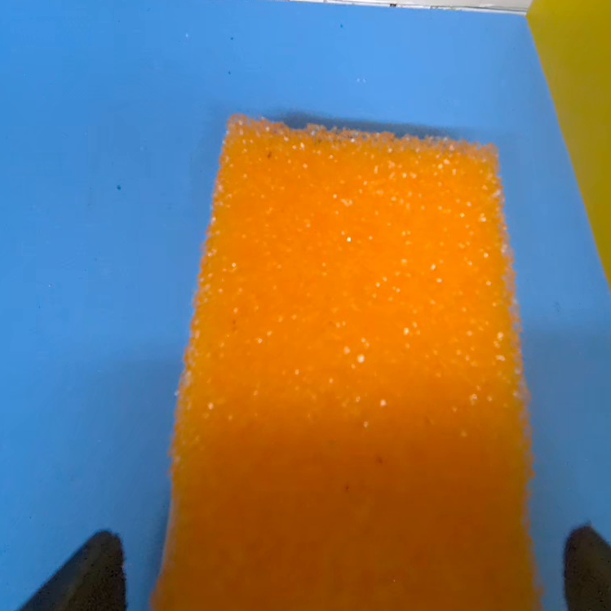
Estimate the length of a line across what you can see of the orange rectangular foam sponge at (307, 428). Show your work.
Real span ≈ 6.7 cm
Opposite edges: (174, 428), (526, 428)
Span in the image = 526 − 174 = 352 px
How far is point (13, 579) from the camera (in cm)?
10.3
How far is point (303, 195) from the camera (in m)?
0.12
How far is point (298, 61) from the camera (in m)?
0.17
